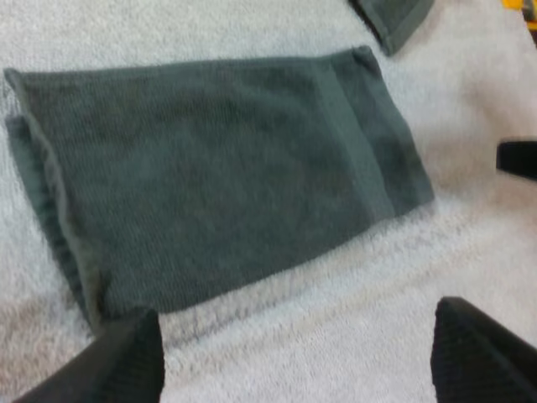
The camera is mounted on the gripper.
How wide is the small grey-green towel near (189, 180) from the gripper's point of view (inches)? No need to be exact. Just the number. 6
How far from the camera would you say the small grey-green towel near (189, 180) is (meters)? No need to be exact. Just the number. 0.32
